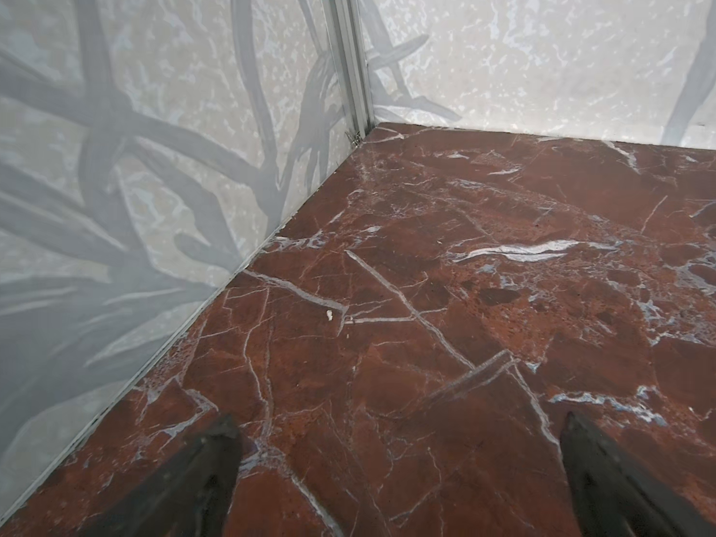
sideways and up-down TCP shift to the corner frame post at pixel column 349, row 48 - 60 millimeters left, then 113 millimeters up.
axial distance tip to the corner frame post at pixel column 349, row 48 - 420 millimeters.
